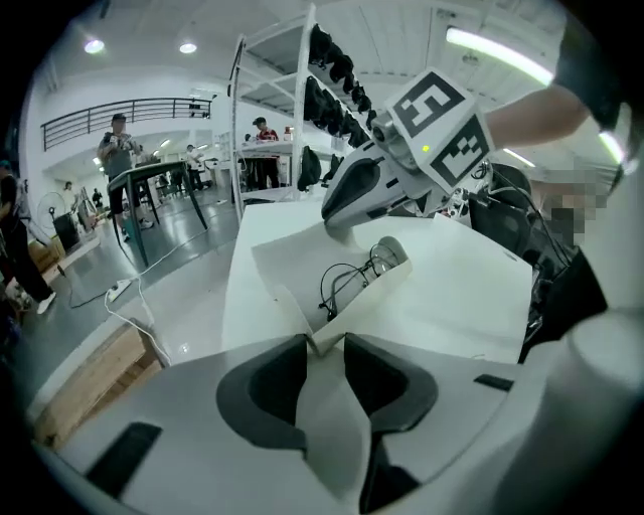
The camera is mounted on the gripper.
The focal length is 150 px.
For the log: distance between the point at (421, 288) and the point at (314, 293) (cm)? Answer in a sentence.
In the real scene, the point at (421, 288) and the point at (314, 293) are separated by 13.9 centimetres, point to point.

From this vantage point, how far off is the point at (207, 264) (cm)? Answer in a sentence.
Along the camera's viewing axis, the point at (207, 264) is 104.5 centimetres out.

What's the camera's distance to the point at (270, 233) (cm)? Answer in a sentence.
The camera is separated from the point at (270, 233) by 28.4 centimetres.

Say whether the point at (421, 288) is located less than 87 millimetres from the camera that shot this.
No.

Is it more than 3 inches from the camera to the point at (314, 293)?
Yes.

